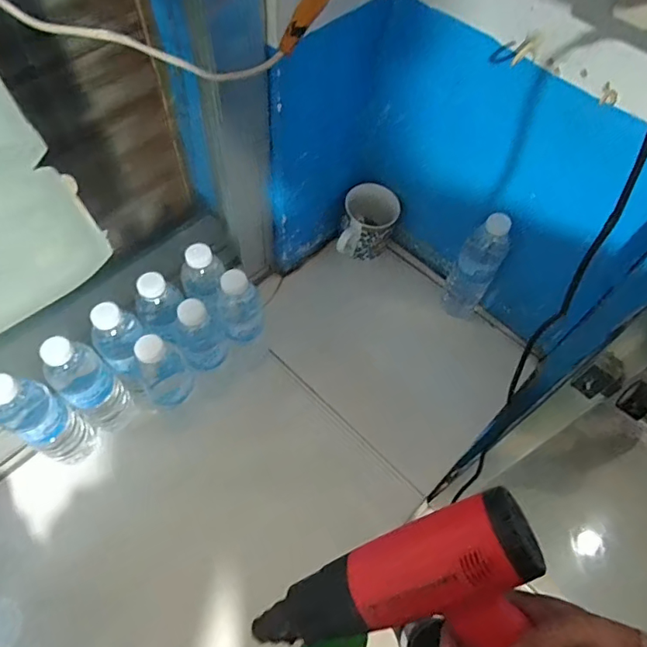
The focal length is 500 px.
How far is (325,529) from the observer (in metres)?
0.687

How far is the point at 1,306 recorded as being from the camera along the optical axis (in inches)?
19.71

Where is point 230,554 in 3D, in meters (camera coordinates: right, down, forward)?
(-0.121, 0.299, 0.646)

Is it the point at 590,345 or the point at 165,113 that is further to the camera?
the point at 165,113

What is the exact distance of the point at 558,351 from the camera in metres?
0.748

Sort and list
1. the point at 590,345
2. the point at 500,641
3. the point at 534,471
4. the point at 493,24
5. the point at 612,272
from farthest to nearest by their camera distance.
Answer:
the point at 534,471 > the point at 590,345 > the point at 612,272 > the point at 493,24 > the point at 500,641

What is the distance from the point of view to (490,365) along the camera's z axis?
859 mm

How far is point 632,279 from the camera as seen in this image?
0.592 m

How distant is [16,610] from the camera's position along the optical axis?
57.9cm

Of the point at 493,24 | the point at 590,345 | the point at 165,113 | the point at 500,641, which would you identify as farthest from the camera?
the point at 165,113

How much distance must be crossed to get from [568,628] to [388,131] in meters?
0.616

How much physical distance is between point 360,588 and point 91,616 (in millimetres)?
378

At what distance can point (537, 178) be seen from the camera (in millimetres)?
605

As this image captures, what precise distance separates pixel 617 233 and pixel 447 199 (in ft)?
0.786

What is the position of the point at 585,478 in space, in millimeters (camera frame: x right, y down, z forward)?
(748, 442, 1424)

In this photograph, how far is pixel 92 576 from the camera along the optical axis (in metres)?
0.617

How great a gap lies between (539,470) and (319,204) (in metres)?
1.053

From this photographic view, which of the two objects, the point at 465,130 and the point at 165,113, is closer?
the point at 465,130

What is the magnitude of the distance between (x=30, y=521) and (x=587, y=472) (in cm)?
140.0

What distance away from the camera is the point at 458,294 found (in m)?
0.778

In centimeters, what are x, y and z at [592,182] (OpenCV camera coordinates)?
(29.8, -15.6, 55.3)

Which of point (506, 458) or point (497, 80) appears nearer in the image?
point (497, 80)

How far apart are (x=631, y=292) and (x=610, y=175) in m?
0.153
